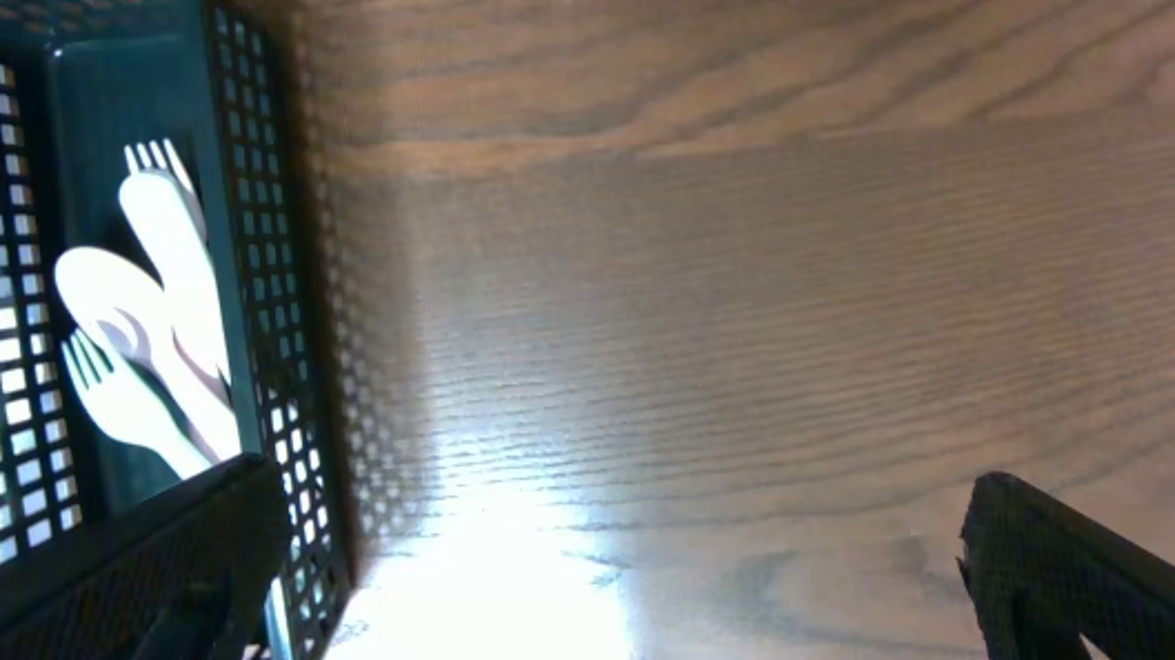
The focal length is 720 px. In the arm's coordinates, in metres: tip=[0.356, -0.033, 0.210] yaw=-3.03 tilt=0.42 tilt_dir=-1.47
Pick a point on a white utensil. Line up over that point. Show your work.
White utensil: pixel (125, 407)
Going straight down, the gripper lands at: (619, 333)
Offset right in the picture ≈ -0.198 m
Offset up in the picture ≈ -0.028 m
Picture right, in the arm's axes = (cos(yaw), sin(yaw)) = (cos(-3.03), sin(-3.03)) = (-0.994, -0.111)
Picture up, in the arm's axes = (-sin(yaw), cos(yaw)) = (0.111, -0.994)
Move = offset right · picture right + offset up · picture up = -0.198 · (-0.994, -0.111) + (-0.028) · (0.111, -0.994) = (0.194, 0.050) m
New position = tip + move = (0.356, -0.033) + (0.194, 0.050) = (0.550, 0.017) m
Distance to move = √(0.194² + 0.050²) = 0.200 m
Lined up before moving (within 0.02 m)? 0.200 ≥ 0.02, so no
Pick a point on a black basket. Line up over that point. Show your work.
Black basket: pixel (89, 52)
Going straight down, the gripper lands at: (619, 333)
Offset right in the picture ≈ -0.229 m
Offset up in the picture ≈ 0.120 m
Picture right, in the arm's axes = (cos(yaw), sin(yaw)) = (cos(-3.03), sin(-3.03)) = (-0.994, -0.111)
Picture up, in the arm's axes = (-sin(yaw), cos(yaw)) = (0.111, -0.994)
Move = offset right · picture right + offset up · picture up = -0.229 · (-0.994, -0.111) + 0.120 · (0.111, -0.994) = (0.241, -0.094) m
New position = tip + move = (0.356, -0.033) + (0.241, -0.094) = (0.597, -0.127) m
Distance to move = √(0.241² + (-0.094)²) = 0.259 m
Lined up before moving (within 0.02 m)? 0.259 ≥ 0.02, so no
